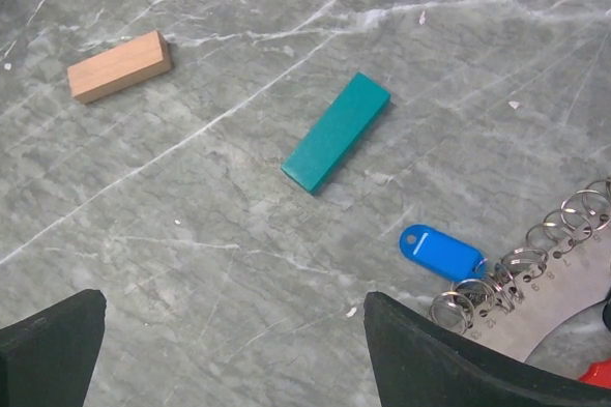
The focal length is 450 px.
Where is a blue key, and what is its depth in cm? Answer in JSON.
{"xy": [433, 249], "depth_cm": 25.9}
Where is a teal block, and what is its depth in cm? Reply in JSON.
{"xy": [351, 114], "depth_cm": 27.1}
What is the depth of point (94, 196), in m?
0.330
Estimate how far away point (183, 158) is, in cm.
31.3
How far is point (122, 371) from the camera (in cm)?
31.2
